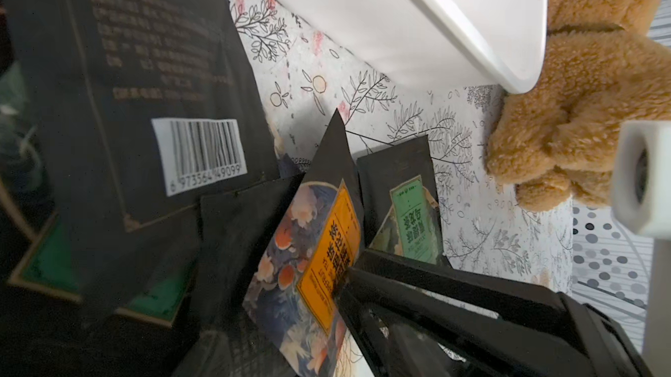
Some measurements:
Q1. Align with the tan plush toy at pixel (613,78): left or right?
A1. right

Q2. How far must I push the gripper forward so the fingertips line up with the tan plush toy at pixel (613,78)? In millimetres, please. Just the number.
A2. 196

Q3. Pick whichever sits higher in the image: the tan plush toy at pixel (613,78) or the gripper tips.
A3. the tan plush toy at pixel (613,78)

